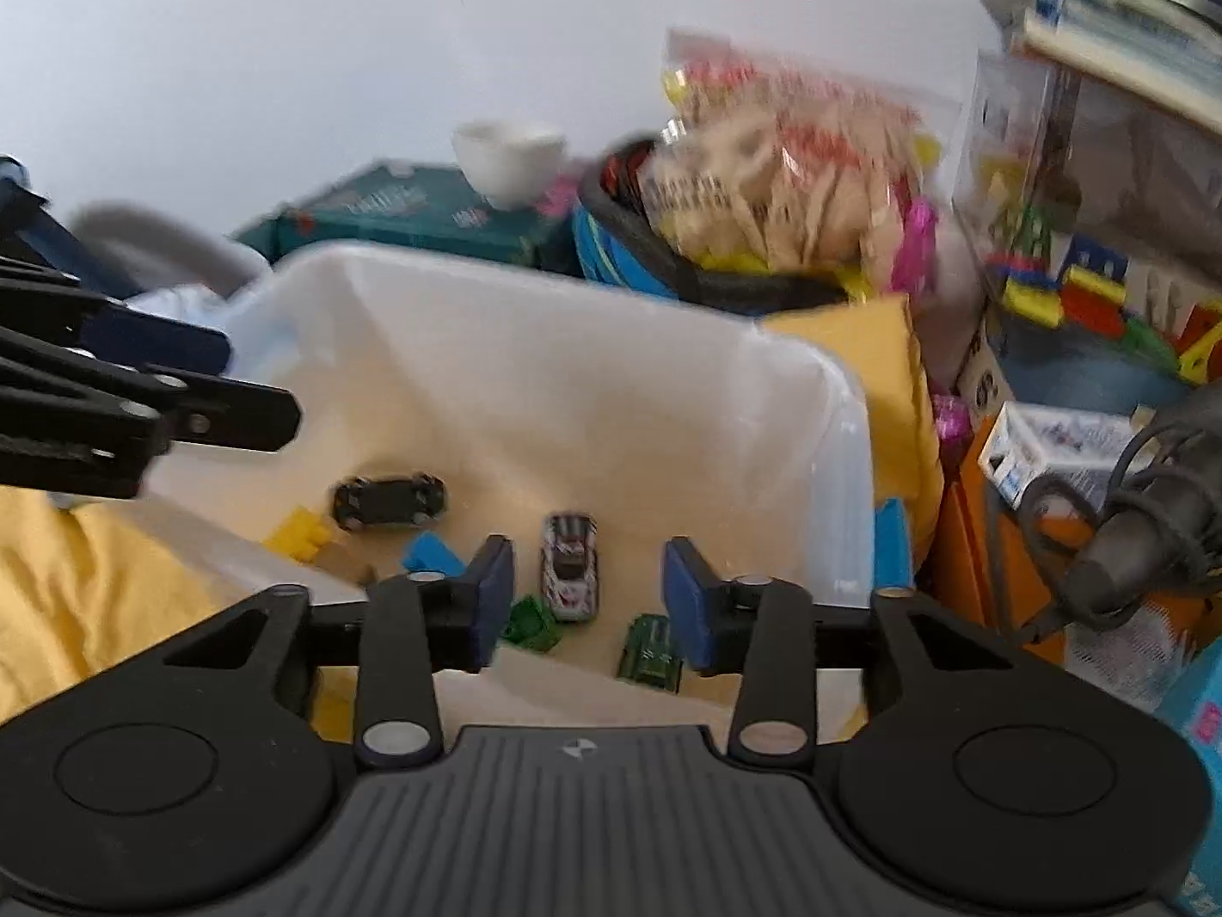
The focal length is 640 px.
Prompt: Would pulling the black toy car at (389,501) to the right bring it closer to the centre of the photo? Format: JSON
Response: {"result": "yes"}

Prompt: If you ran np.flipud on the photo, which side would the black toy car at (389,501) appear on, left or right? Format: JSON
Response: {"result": "left"}

